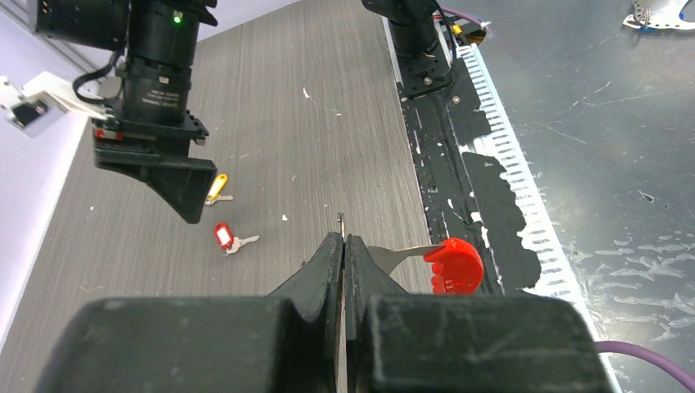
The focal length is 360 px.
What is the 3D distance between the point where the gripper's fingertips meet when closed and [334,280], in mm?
53

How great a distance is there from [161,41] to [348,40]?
405mm

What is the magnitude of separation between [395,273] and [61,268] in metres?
0.591

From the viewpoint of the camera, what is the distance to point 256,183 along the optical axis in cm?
54.8

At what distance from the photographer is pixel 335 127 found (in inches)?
21.55

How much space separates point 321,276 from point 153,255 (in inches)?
21.57

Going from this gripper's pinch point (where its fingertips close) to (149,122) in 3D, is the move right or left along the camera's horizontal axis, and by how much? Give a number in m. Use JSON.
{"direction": "left", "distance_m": 0.174}

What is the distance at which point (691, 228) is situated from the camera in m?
0.333

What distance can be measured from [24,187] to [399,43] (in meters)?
0.760

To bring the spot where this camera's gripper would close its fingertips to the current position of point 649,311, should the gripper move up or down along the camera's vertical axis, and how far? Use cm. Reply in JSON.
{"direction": "down", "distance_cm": 8.4}

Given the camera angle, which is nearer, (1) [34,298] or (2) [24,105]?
(2) [24,105]

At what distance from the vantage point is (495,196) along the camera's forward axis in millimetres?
411

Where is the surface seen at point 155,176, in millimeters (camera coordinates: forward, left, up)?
(324, 177, 21)

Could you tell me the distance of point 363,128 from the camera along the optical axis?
0.528m

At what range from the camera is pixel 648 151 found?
1.236ft

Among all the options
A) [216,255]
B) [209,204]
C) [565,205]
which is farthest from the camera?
[209,204]

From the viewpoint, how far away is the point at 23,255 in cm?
65.2

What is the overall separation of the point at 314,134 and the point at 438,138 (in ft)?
0.636

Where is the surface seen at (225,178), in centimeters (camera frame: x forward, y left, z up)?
(57.3, 19.7, 3.2)

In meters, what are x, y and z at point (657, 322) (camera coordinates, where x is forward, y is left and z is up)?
(0.310, -0.275, -0.109)

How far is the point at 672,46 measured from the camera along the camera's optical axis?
0.422 m

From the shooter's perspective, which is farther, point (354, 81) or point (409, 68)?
point (354, 81)

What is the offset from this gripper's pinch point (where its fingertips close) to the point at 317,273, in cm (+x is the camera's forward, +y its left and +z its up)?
(-5.0, 0.6, -0.3)

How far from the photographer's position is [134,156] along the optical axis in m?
0.300

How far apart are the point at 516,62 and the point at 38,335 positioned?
835 mm

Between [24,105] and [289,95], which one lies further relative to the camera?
[289,95]

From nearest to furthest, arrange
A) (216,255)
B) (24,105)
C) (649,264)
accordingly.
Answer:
(24,105) < (649,264) < (216,255)
